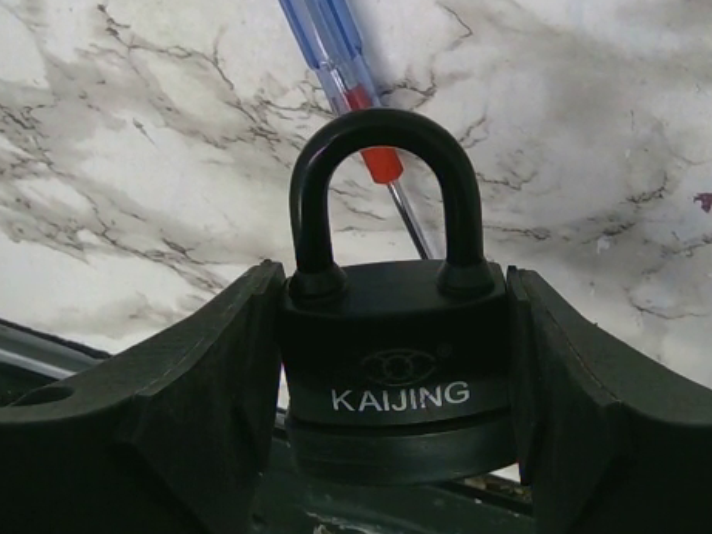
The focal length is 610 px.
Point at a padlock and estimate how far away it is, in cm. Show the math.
Pixel: (394, 348)
Opposite edges: (375, 109), (405, 483)
Size in pixels = sqrt((405 - 375)^2 + (483 - 109)^2) = 375 px
Actual size ≈ 8.7 cm
Distance from the camera = focal length * actual size / size in pixels = 610 * 8.7 / 375 = 14.2 cm
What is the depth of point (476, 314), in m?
0.131
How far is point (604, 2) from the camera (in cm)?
21.7
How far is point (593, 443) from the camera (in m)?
0.073
